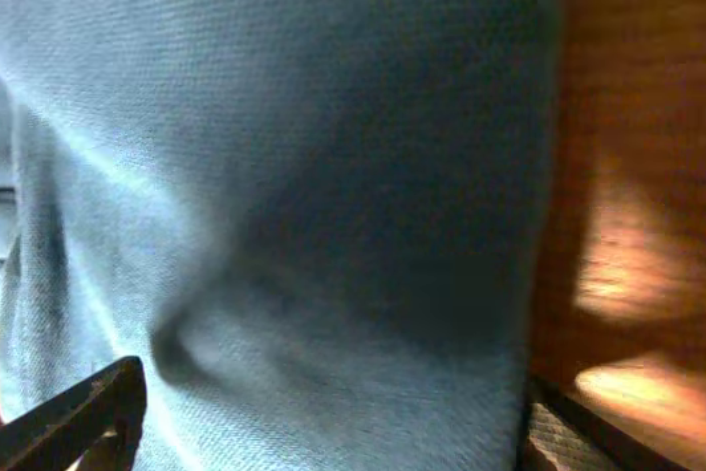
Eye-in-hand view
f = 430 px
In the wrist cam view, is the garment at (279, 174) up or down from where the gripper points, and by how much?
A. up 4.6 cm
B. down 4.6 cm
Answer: A
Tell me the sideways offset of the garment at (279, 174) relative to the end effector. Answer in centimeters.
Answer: left 0.8 cm
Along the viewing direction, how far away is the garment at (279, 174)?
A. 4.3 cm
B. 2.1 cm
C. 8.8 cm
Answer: C
